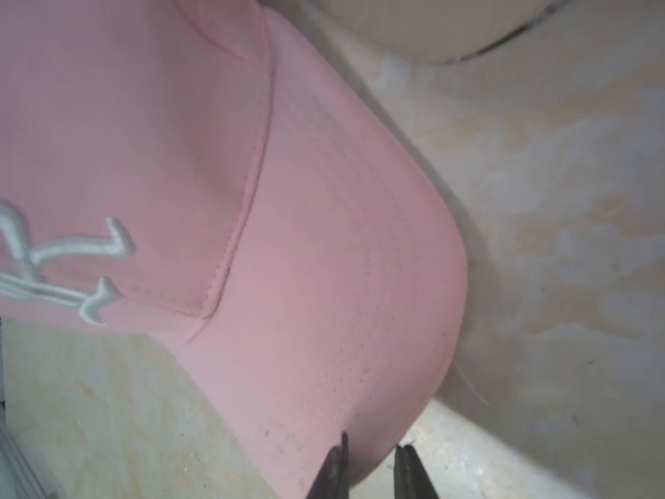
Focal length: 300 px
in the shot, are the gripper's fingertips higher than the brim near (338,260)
No.

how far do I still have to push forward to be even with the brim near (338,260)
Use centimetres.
4 centimetres ahead.

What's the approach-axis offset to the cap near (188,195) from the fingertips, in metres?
The cap near (188,195): 0.05 metres.

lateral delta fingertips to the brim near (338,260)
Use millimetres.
I'd say 14 millimetres left.

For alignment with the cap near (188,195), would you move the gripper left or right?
From what I can see, left.

